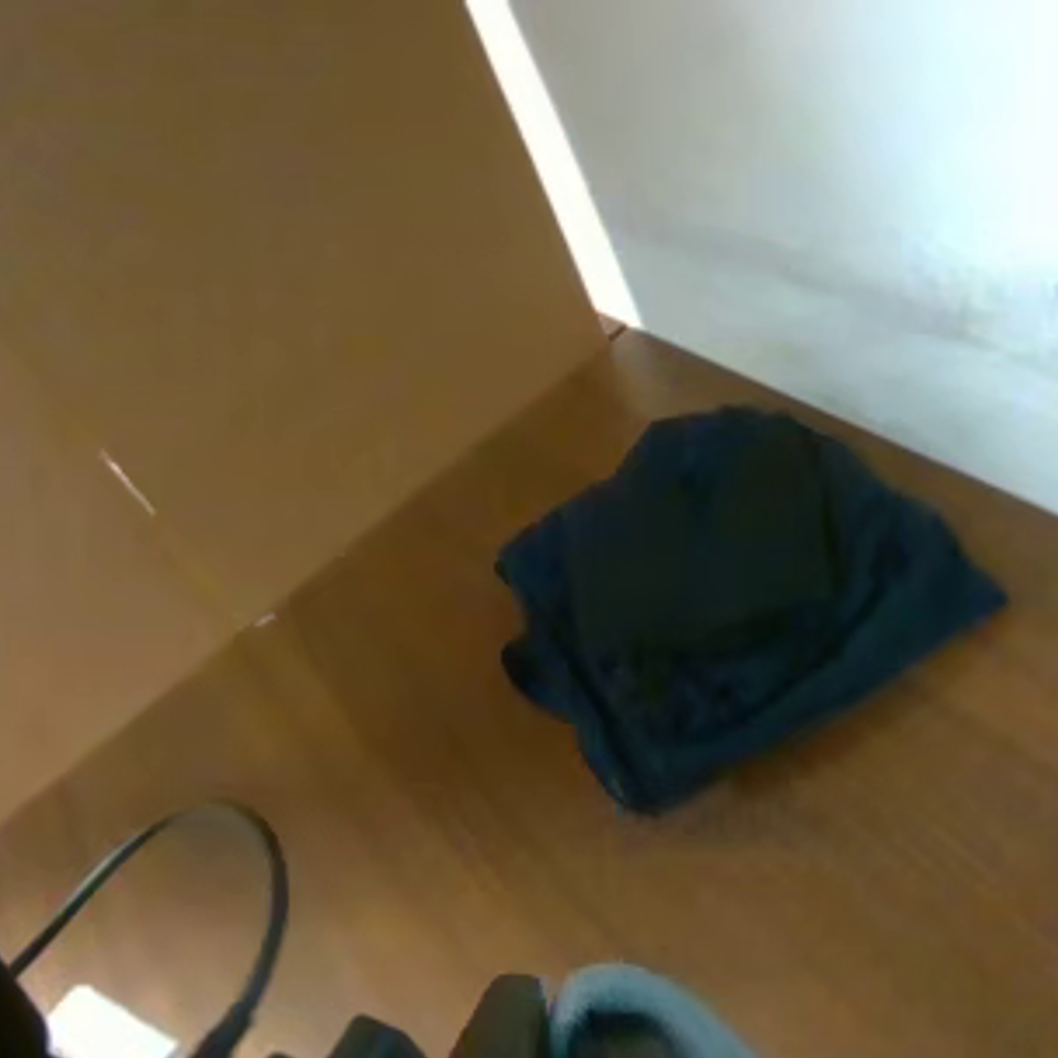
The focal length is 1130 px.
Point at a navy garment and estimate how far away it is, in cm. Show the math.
Location: (743, 579)
Edge pixels: (540, 702), (878, 483)
Span in pixels = √((878 − 540)² + (702 − 483)²) = 403 px
Physical span ≈ 26.9 cm
Distance = focal length × physical span ÷ span in pixels = 1130 × 26.9 ÷ 403 = 75.4 cm
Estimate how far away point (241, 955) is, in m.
0.73
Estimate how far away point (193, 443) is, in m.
0.87
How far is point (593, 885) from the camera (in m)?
0.67
